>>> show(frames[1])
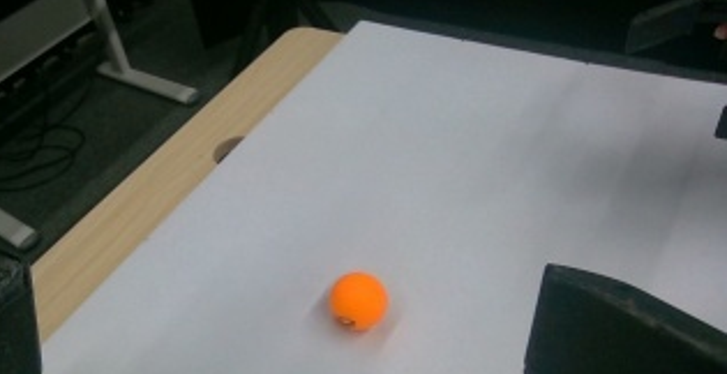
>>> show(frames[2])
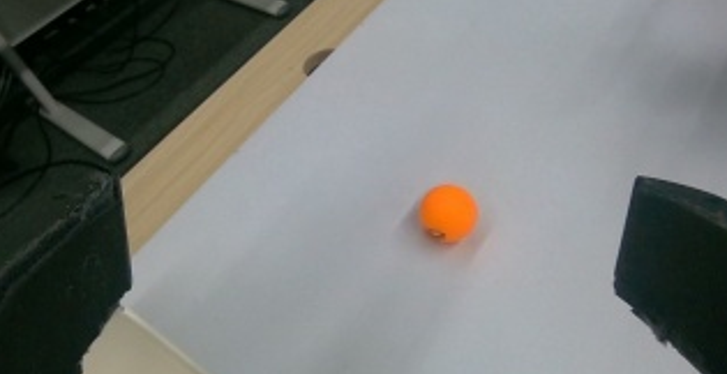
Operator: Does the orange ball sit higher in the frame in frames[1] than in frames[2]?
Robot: No
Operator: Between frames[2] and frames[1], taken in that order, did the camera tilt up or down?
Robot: Up
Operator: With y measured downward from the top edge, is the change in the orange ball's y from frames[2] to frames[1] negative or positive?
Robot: Positive
